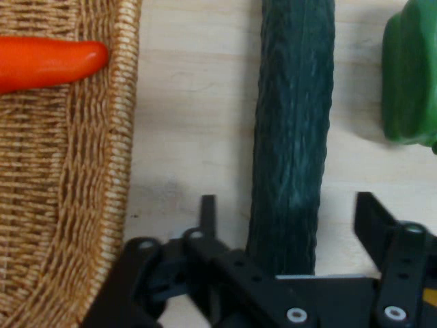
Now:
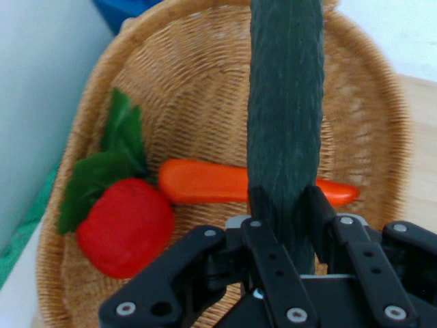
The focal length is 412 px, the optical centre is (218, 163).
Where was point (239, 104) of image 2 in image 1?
out of view
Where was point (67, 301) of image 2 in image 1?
out of view
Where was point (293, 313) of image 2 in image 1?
on the gripper
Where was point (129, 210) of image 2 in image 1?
out of view
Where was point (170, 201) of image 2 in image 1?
out of view
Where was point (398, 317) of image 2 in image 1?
on the gripper
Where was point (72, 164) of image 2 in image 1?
out of view
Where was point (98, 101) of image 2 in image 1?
out of view
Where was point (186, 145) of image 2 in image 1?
out of view
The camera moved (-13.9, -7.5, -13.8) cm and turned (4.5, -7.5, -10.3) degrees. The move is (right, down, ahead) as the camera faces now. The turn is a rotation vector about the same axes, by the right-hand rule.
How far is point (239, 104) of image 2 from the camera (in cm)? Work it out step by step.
In image 1: out of view, so can't triangulate
Depth by eye ~ 40.5 cm
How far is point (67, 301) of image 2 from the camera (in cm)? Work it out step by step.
In image 1: out of view, so can't triangulate
Depth by eye ~ 34.0 cm
